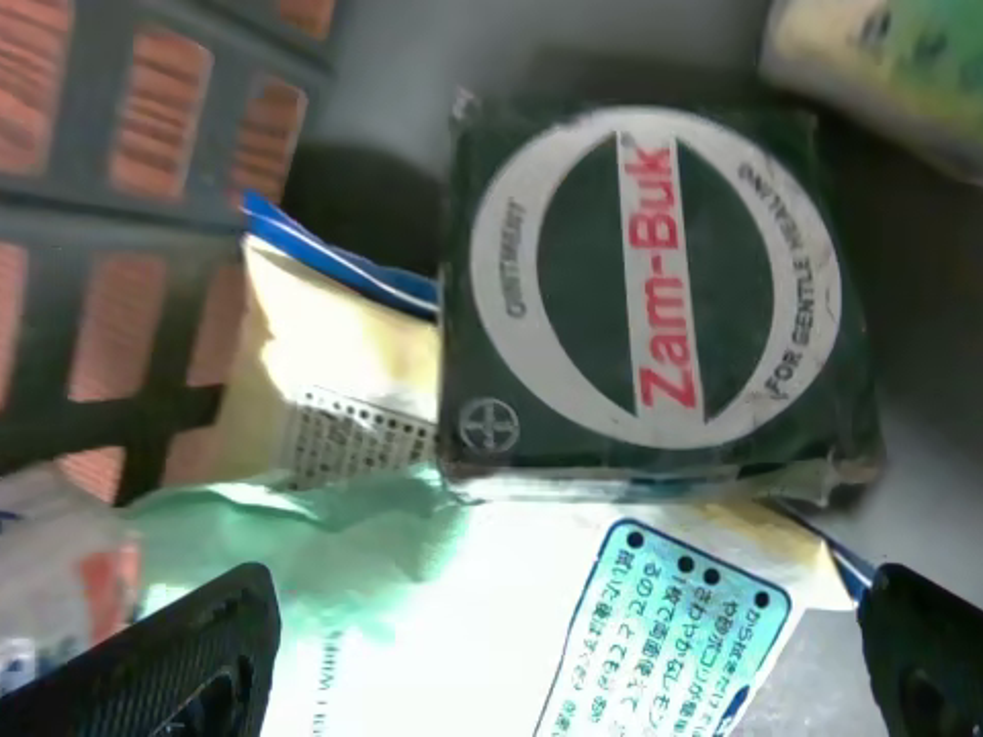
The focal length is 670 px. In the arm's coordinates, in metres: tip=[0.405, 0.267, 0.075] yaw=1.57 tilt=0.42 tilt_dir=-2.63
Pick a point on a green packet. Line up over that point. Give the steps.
Green packet: pixel (652, 631)
Going straight down, the gripper lands at: (582, 554)
Gap right in the image ≈ 0.012 m
Gap up in the image ≈ -0.015 m
Image right, in the arm's axes = (cos(yaw), sin(yaw)) = (cos(1.57), sin(1.57)) = (0.001, 1.000)
Image up, in the arm's axes = (-sin(yaw), cos(yaw)) = (-1.000, 0.001)
Move = gap right × image right + gap up × image up = 0.012 × (0.001, 1.000) + (-0.015) × (-1.000, 0.001) = (0.015, 0.012) m
New position = tip + move = (0.405, 0.267) + (0.015, 0.012) = (0.420, 0.279) m
Distance to move = √(0.015² + 0.012²) = 0.019 m
Lined up to begin with (within 0.02 m)? 0.019 < 0.02, so yes
